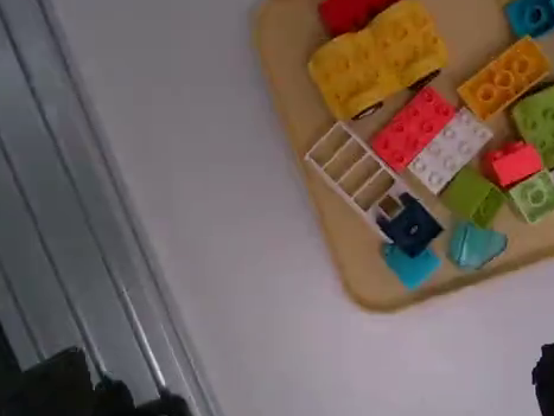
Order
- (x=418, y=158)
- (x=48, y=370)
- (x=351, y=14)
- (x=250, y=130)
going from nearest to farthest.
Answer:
1. (x=48, y=370)
2. (x=351, y=14)
3. (x=418, y=158)
4. (x=250, y=130)

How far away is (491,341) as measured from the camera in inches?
14.44

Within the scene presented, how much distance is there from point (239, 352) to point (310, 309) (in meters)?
0.07

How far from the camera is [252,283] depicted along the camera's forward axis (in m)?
0.39

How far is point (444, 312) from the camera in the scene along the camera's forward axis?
36.9 cm

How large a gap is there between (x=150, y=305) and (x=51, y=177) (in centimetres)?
12.2

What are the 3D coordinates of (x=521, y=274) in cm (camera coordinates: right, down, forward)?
(19.7, 5.4, 35.8)

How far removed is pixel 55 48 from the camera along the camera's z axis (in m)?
0.37

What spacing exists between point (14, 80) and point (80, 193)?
0.316ft

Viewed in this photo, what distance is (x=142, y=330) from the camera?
0.37 m

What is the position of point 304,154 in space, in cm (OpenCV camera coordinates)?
(2.2, -4.2, 36.6)

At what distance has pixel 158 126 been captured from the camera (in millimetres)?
382

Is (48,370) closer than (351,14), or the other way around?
(48,370)

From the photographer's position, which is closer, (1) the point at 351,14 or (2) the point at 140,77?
(1) the point at 351,14

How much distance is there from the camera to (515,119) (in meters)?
0.33

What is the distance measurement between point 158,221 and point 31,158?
0.341 feet

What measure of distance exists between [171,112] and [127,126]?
0.04 meters

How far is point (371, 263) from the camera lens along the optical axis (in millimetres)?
370

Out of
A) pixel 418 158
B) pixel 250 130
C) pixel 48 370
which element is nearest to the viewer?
pixel 48 370

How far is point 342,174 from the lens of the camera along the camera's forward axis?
0.36 m

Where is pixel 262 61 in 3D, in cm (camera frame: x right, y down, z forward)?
(-1.1, -11.6, 36.5)

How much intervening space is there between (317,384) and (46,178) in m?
0.27

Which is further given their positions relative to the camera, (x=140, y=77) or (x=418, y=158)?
(x=140, y=77)
